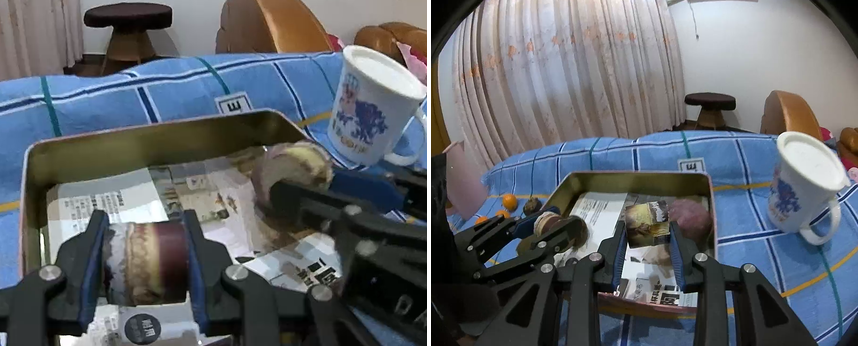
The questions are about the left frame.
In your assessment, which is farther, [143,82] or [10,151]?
[143,82]

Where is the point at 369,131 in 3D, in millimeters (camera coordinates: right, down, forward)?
(154, -35, 246)

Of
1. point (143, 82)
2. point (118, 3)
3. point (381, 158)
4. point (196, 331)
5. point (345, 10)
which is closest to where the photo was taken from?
point (196, 331)

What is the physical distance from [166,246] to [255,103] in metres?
0.203

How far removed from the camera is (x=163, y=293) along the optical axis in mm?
93

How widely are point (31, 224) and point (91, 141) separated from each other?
0.071m

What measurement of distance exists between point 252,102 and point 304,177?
15.0cm

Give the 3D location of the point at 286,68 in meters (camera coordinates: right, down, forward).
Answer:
(0.085, -0.112, 0.299)

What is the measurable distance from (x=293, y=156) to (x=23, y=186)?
0.142 m

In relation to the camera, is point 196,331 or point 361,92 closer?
point 196,331

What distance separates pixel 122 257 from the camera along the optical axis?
0.090 metres

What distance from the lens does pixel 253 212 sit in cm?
20.9

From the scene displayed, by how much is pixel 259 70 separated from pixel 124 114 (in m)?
0.149

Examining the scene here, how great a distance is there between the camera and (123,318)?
13.5 centimetres

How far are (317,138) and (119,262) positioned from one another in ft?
0.862

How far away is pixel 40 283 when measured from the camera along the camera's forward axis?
66 mm

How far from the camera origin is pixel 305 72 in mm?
313

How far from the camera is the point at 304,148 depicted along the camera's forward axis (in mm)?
142

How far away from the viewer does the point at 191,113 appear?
23.9cm

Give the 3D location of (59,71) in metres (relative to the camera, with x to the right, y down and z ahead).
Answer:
(-1.099, -0.746, 1.770)

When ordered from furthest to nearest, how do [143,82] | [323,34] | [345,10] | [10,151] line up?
[345,10] → [323,34] → [143,82] → [10,151]

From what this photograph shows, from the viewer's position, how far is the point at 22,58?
129.5 cm
